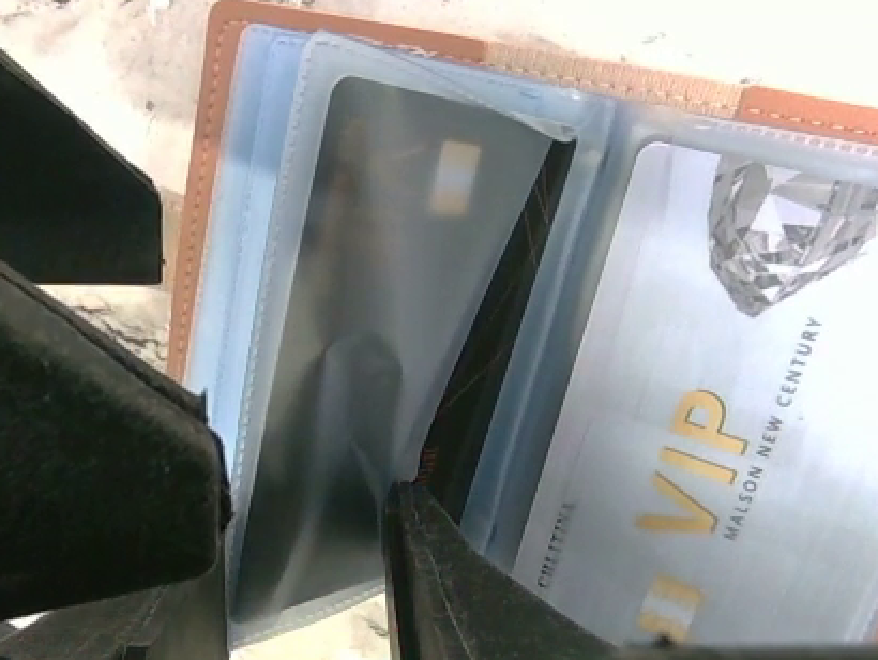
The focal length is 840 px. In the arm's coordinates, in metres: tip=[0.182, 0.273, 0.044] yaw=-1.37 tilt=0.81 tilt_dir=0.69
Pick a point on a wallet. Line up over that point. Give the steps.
Wallet: pixel (688, 337)
Going straight down, the gripper lands at: (323, 508)
Gap right in the image: about 0.057 m
Gap up in the image: about 0.030 m
Image right, in the arm's axes = (cos(yaw), sin(yaw)) = (cos(-1.37), sin(-1.37)) = (0.199, -0.980)
Image up, in the arm's axes = (-sin(yaw), cos(yaw)) = (0.980, 0.199)
Move = gap right * image right + gap up * image up = 0.057 * (0.199, -0.980) + 0.030 * (0.980, 0.199) = (0.041, -0.050) m
Goal = tip + move = (0.182, 0.273) + (0.041, -0.050) = (0.223, 0.223) m
Length of the move = sqrt(0.041^2 + (-0.050)^2) = 0.065 m
Lined up before moving (within 0.02 m)? 0.065 >= 0.02, so no
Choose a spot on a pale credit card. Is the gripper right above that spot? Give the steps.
Pale credit card: pixel (789, 326)
Going straight down, the gripper lands at: (323, 508)
Gap right in the image: about 0.073 m
Gap up in the image: about 0.032 m
Image right, in the arm's axes = (cos(yaw), sin(yaw)) = (cos(-1.37), sin(-1.37)) = (0.199, -0.980)
Image up, in the arm's axes = (-sin(yaw), cos(yaw)) = (0.980, 0.199)
Move = gap right * image right + gap up * image up = 0.073 * (0.199, -0.980) + 0.032 * (0.980, 0.199) = (0.046, -0.065) m
Goal = tip + move = (0.182, 0.273) + (0.046, -0.065) = (0.228, 0.208) m
Length of the move = sqrt(0.046^2 + (-0.065)^2) = 0.080 m
Lined up (within 0.02 m)? 0.080 >= 0.02, so no
